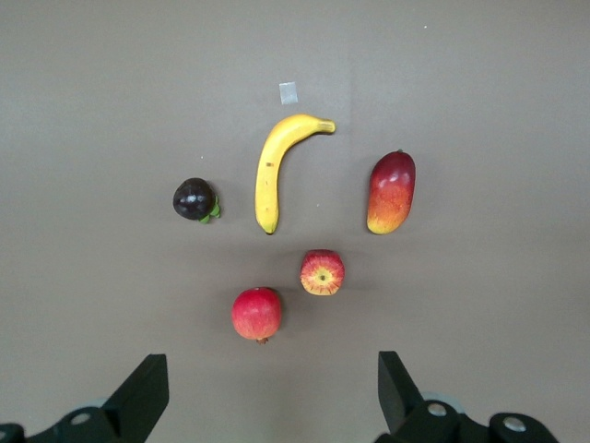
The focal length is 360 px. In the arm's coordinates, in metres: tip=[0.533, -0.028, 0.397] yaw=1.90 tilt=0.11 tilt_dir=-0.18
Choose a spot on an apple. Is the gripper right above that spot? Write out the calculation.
Apple: pixel (322, 272)
Spot straight below the gripper: (305, 217)
Offset right in the picture ≈ 0.024 m
Offset up in the picture ≈ -0.072 m
Picture right, in the arm's axes = (cos(yaw), sin(yaw)) = (cos(1.90), sin(1.90)) = (-0.323, 0.946)
Picture up, in the arm's axes = (-sin(yaw), cos(yaw)) = (-0.946, -0.323)
Move = offset right × picture right + offset up × picture up = 0.024 × (-0.323, 0.946) + (-0.072) × (-0.946, -0.323) = (0.060, 0.046) m
Target = tip + move = (0.533, -0.028) + (0.060, 0.046) = (0.593, 0.018) m
Length of the move = √(0.060² + 0.046²) = 0.076 m
Lined up (within 0.02 m)? 0.076 ≥ 0.02, so no
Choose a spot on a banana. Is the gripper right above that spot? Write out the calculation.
Banana: pixel (267, 175)
Spot straight below the gripper: (305, 217)
Offset right in the picture ≈ -0.052 m
Offset up in the picture ≈ 0.066 m
Picture right, in the arm's axes = (cos(yaw), sin(yaw)) = (cos(1.90), sin(1.90)) = (-0.323, 0.946)
Picture up, in the arm's axes = (-sin(yaw), cos(yaw)) = (-0.946, -0.323)
Move = offset right × picture right + offset up × picture up = -0.052 × (-0.323, 0.946) + 0.066 × (-0.946, -0.323) = (-0.046, -0.071) m
Target = tip + move = (0.533, -0.028) + (-0.046, -0.071) = (0.487, -0.099) m
Length of the move = √((-0.046)² + (-0.071)²) = 0.085 m
Lined up (within 0.02 m)? 0.085 ≥ 0.02, so no
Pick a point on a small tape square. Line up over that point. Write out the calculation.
Small tape square: pixel (289, 91)
Spot straight below the gripper: (305, 217)
Offset right in the picture ≈ -0.021 m
Offset up in the picture ≈ 0.188 m
Picture right, in the arm's axes = (cos(yaw), sin(yaw)) = (cos(1.90), sin(1.90)) = (-0.323, 0.946)
Picture up, in the arm's axes = (-sin(yaw), cos(yaw)) = (-0.946, -0.323)
Move = offset right × picture right + offset up × picture up = -0.021 × (-0.323, 0.946) + 0.188 × (-0.946, -0.323) = (-0.171, -0.081) m
Target = tip + move = (0.533, -0.028) + (-0.171, -0.081) = (0.362, -0.109) m
Length of the move = √((-0.171)² + (-0.081)²) = 0.189 m
Lined up before the move (within 0.02 m)? 0.189 ≥ 0.02, so no
